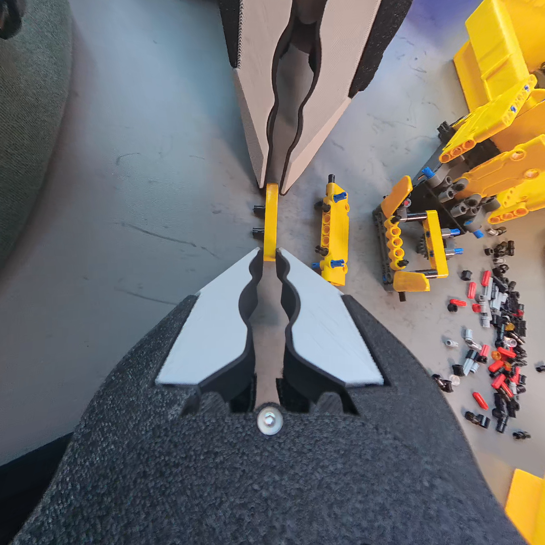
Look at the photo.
the surface at (x=178, y=156) depth (centimeters): 14.9
larger camera distance the surface at (x=106, y=293) or the surface at (x=398, y=391): surface at (x=106, y=293)
the surface at (x=484, y=177) camera distance (centimeters): 16.7
sensor-to-surface at (x=180, y=146) distance (centimeters): 15.0
